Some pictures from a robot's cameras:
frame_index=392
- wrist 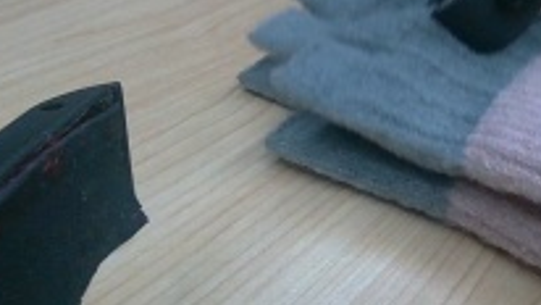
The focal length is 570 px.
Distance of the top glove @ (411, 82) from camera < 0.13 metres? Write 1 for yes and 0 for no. 0
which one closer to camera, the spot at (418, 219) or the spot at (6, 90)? The spot at (418, 219)
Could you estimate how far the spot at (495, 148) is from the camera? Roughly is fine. 0.15 metres
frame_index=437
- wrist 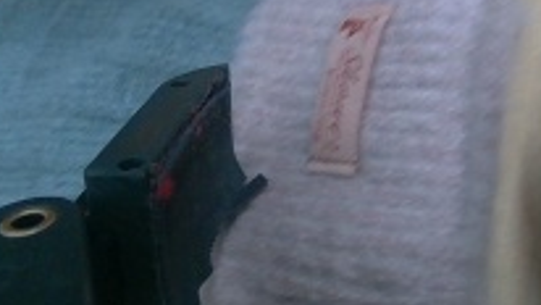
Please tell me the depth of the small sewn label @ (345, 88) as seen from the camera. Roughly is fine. 0.10 metres
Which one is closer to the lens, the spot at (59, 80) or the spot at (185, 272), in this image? The spot at (185, 272)
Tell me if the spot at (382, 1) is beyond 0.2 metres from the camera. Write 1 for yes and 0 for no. 0
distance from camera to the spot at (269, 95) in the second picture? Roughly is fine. 0.12 metres
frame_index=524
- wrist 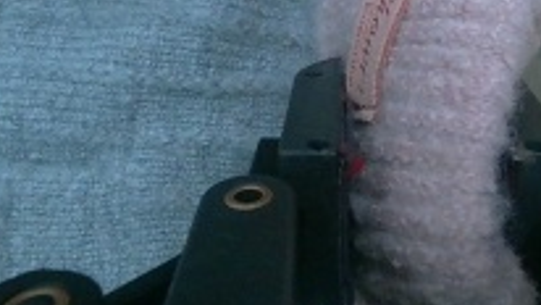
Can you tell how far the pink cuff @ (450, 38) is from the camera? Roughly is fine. 0.08 metres
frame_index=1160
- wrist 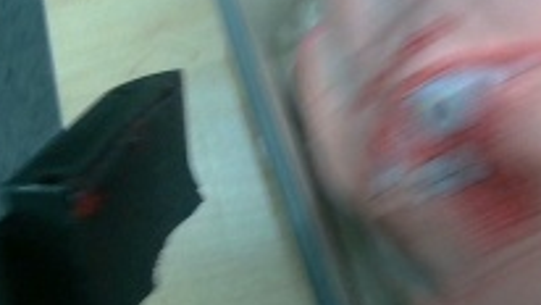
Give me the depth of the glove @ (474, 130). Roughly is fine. 0.14 metres
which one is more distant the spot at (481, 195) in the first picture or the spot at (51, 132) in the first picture The spot at (481, 195) in the first picture
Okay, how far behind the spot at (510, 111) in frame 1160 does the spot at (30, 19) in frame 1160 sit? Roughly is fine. 0.84 metres
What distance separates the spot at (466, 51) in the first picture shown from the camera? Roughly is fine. 0.17 metres
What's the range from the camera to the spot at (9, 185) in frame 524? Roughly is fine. 0.13 metres
